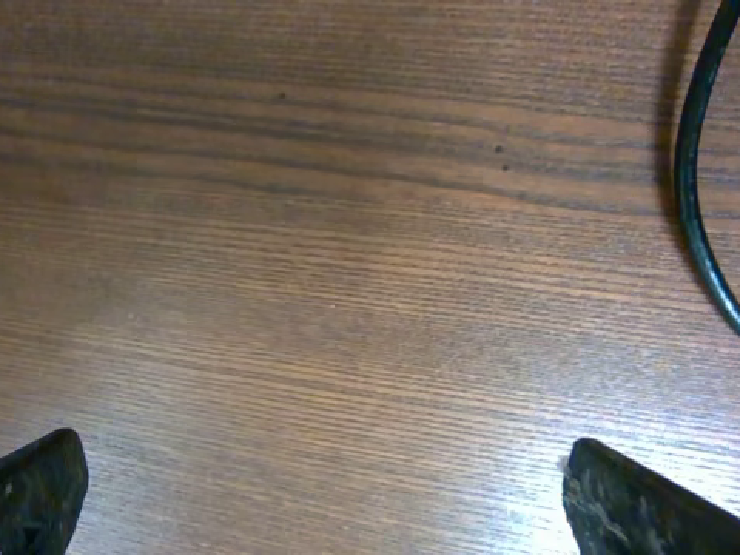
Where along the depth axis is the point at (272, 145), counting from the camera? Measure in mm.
about 173mm

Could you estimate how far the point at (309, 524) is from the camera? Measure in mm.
about 184mm

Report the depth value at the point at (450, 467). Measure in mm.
about 177mm

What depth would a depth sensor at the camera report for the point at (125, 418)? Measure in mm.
about 188mm

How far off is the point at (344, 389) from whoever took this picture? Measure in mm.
about 178mm

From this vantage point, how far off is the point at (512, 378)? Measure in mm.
about 172mm

